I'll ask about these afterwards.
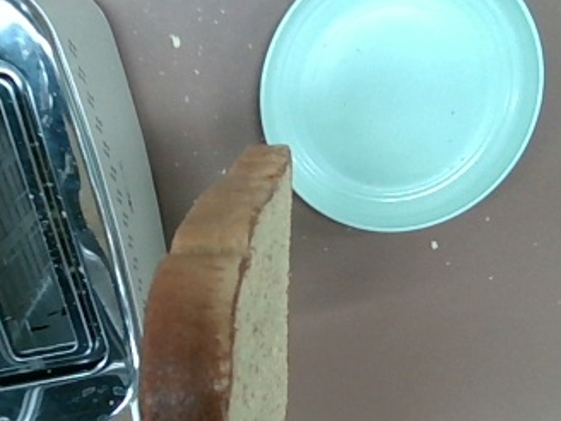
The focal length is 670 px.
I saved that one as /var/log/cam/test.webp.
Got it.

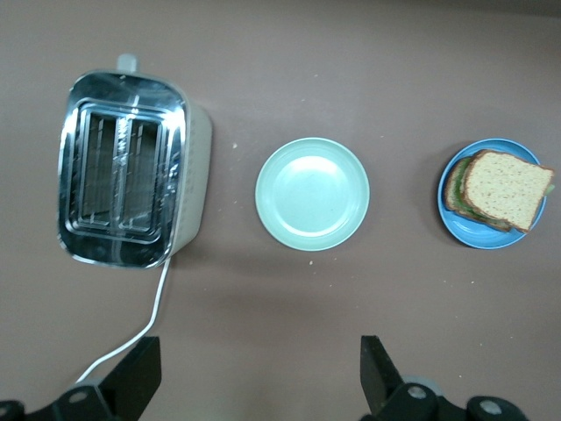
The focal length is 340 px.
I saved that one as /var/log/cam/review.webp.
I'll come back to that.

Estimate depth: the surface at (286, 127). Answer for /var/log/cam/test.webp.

About 48.6 cm.

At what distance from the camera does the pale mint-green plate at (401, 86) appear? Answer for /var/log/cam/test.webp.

49.3 cm from the camera.

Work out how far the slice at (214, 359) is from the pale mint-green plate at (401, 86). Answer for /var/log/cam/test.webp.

That's roughly 39.6 cm.

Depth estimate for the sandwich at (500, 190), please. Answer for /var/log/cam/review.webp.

It's roughly 56.8 cm from the lens.

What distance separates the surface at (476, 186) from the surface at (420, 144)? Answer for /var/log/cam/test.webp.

Around 5.3 cm, point to point.

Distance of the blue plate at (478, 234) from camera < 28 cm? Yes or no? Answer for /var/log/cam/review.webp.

No.

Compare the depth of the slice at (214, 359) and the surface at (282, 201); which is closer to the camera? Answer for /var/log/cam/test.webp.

Closer: the slice at (214, 359)

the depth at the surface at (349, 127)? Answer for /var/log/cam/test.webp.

Depth: 49.8 cm.

